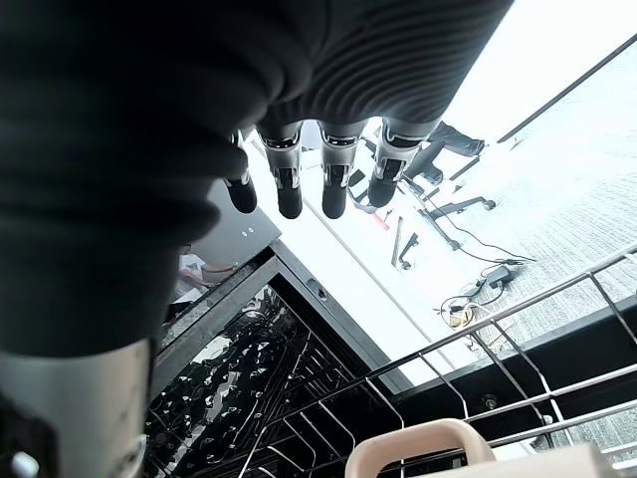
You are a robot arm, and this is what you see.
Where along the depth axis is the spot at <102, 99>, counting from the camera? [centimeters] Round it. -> 4cm.
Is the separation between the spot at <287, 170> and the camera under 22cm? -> Yes.
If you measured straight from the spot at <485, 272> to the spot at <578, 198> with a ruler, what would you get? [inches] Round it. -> 17in.
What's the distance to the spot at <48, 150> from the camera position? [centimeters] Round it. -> 5cm.
